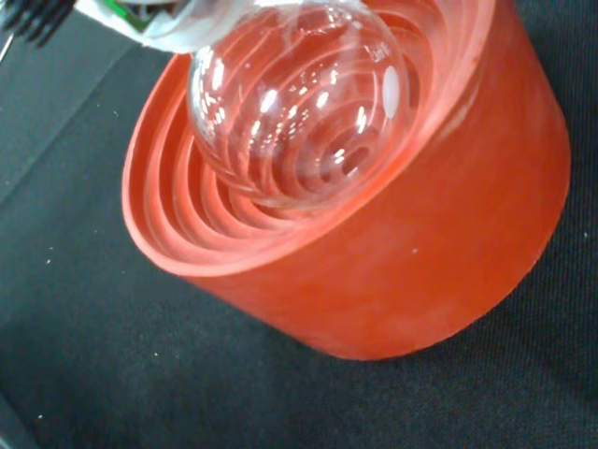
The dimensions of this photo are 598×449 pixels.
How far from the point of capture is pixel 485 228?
0.11 metres

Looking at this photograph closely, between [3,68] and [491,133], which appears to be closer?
[491,133]

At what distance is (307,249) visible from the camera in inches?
3.72

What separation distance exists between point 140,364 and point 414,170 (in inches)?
4.92

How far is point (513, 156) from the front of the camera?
10.4 cm

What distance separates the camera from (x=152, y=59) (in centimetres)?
28.7

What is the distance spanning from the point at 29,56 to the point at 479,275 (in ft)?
1.32

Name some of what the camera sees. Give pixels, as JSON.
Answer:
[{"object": "clear bulb", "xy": [296, 99]}]

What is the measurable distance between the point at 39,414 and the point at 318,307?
13.7cm

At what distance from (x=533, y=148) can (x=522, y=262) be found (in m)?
0.02

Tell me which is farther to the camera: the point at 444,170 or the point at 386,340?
the point at 386,340

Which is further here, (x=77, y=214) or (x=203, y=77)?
(x=77, y=214)

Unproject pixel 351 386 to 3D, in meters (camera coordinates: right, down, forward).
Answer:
(0.012, 0.038, 0.133)

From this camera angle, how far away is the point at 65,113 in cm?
32.0

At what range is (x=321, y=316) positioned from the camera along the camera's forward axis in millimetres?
114

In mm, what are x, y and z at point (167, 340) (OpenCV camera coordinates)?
(-42, 36, 179)

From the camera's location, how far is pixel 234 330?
0.537 ft

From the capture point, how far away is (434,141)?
0.294 feet
